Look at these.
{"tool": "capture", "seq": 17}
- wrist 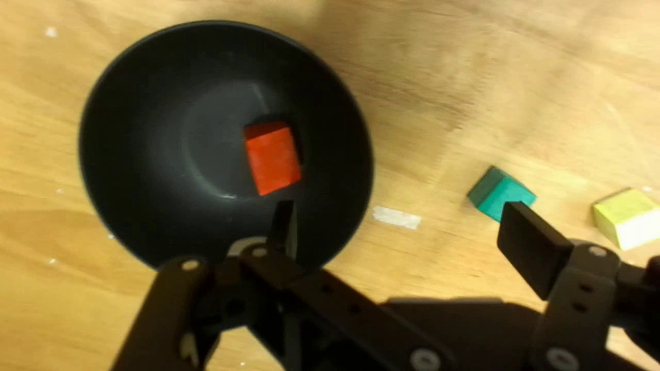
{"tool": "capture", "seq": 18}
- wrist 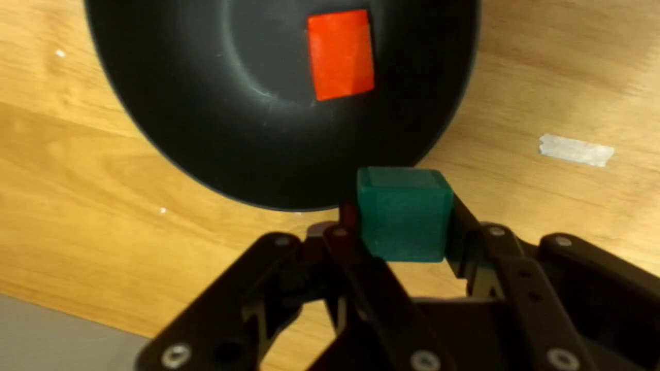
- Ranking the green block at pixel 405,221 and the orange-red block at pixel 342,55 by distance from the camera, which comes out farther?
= orange-red block
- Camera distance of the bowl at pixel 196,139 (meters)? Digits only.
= 0.224
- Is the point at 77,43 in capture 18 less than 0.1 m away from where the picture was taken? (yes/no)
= no
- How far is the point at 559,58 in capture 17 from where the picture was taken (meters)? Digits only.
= 0.262
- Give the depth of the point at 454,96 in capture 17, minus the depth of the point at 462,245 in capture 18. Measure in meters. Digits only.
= 0.134
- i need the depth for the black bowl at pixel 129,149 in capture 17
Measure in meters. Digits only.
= 0.256
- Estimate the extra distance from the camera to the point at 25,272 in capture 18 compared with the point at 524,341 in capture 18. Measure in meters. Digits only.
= 0.312
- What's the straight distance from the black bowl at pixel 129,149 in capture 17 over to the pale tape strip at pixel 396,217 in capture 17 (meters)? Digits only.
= 0.206
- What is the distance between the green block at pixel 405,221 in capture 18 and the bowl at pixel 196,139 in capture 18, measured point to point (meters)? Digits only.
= 0.141
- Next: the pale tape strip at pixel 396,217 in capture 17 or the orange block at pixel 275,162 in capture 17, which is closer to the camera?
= orange block
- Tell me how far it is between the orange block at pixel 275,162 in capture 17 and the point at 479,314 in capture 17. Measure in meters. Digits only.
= 0.194
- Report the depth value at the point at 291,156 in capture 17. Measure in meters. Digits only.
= 0.266
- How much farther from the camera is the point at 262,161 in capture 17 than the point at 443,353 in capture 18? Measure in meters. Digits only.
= 0.192
